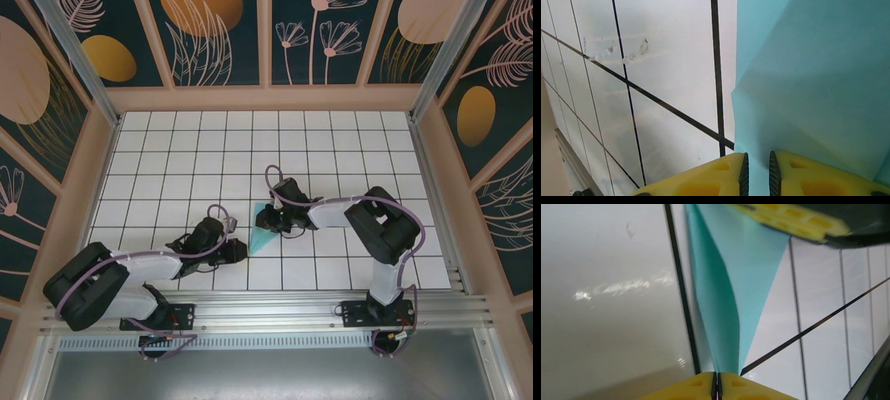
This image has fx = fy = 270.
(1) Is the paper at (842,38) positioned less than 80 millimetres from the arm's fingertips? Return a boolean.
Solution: True
